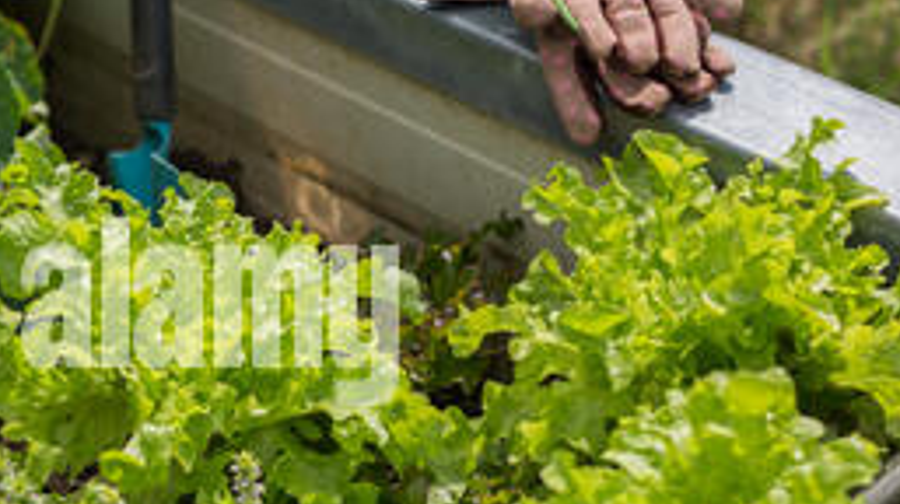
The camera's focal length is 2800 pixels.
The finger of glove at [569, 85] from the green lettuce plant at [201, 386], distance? 0.29 meters
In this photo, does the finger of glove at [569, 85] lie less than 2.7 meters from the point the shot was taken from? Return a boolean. true
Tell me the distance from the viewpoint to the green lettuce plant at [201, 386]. 1.28 meters
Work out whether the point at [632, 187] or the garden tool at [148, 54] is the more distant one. the garden tool at [148, 54]
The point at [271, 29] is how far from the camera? 1.62 meters
